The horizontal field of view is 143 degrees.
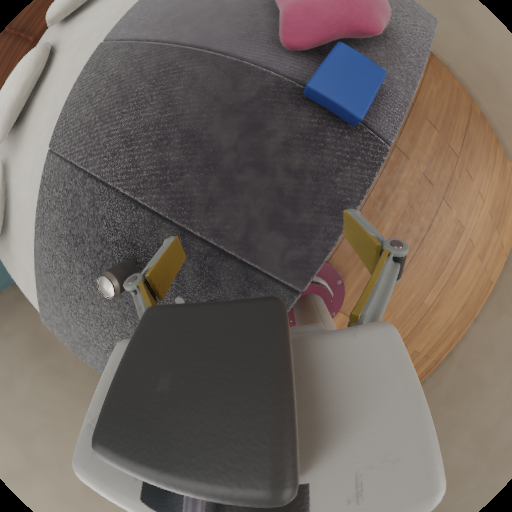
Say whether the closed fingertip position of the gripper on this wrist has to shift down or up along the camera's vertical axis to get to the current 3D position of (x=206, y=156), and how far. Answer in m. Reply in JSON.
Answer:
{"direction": "up", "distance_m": 0.187}

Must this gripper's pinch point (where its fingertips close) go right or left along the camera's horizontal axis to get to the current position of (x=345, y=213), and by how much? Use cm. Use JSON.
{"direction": "right", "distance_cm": 6.9}

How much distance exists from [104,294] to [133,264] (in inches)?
4.25

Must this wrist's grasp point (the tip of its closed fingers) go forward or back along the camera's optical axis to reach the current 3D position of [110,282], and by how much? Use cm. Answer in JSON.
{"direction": "forward", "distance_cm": 18.8}

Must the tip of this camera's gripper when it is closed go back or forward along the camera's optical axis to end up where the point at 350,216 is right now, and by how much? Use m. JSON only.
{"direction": "back", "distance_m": 0.028}

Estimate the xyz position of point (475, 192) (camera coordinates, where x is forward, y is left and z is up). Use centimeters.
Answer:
(87.5, -172.4, 49.9)

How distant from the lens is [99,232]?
0.444m

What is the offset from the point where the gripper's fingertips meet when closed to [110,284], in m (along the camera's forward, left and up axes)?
(0.193, 0.320, -0.081)

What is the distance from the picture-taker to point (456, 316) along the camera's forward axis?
1202 mm

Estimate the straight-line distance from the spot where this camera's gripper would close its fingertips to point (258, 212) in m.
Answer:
0.250

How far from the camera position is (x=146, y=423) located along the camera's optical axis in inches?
0.73

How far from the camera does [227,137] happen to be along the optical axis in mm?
367

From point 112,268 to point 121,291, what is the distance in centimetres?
5.7

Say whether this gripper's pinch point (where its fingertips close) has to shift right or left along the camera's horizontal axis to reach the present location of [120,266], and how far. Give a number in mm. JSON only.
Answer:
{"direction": "left", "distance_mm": 323}

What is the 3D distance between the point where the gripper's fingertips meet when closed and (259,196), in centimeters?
25.1

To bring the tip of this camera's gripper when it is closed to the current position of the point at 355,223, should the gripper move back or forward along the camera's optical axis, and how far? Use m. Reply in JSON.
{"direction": "back", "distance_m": 0.036}

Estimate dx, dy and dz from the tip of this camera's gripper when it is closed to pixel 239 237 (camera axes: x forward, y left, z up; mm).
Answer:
(257, 38, 20)

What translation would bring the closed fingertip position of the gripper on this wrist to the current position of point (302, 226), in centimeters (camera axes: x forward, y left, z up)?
(24.4, -9.4, 4.3)

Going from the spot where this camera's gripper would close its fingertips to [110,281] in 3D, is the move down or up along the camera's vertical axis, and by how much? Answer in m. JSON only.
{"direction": "down", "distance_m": 0.074}

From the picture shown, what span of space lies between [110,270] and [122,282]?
0.040 metres
